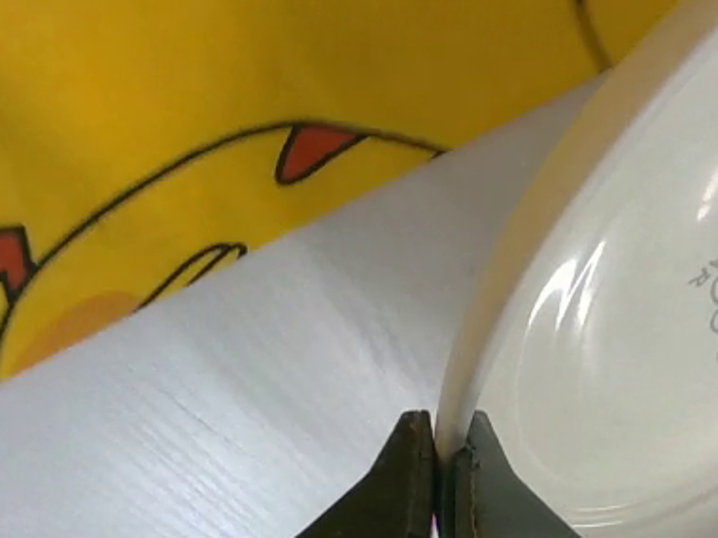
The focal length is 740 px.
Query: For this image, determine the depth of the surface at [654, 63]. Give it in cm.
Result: Around 9.9cm.
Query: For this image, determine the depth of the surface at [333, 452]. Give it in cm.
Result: Around 21.8cm.
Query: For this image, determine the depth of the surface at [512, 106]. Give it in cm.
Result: Around 17.3cm.
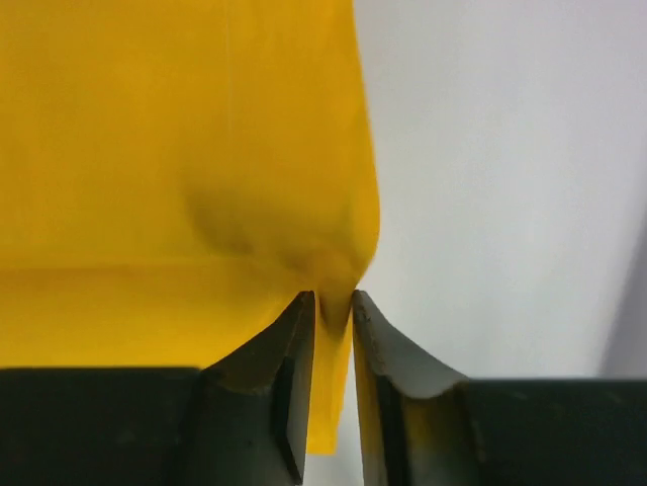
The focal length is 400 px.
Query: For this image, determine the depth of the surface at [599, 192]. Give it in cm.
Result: Around 34.2cm.
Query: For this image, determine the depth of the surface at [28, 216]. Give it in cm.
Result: Around 13.6cm.
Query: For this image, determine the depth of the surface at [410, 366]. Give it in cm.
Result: Around 7.5cm.
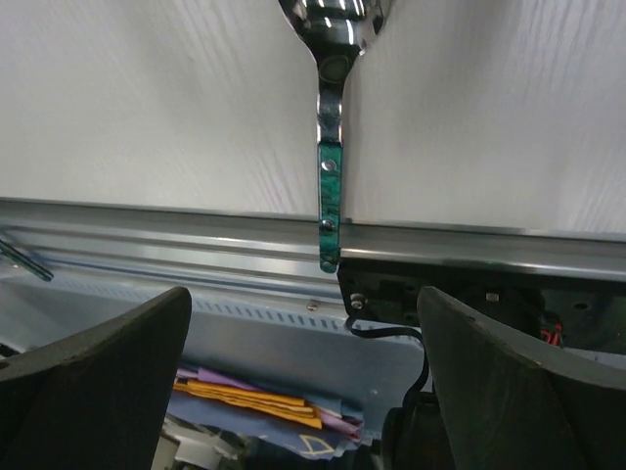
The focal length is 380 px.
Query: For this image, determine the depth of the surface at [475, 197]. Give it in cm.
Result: Around 19.4cm.
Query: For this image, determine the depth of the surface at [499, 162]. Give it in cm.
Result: Around 17.4cm.
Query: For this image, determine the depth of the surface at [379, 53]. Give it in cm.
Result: Around 14.9cm.
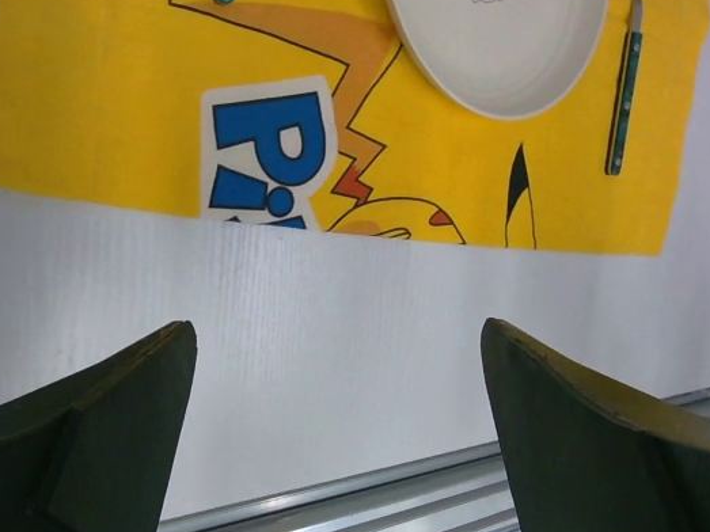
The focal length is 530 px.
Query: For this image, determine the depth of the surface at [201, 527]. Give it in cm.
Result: Around 31.6cm.
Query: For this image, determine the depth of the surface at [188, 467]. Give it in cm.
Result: Around 30.4cm.
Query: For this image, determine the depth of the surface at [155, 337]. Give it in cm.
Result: Around 12.6cm.
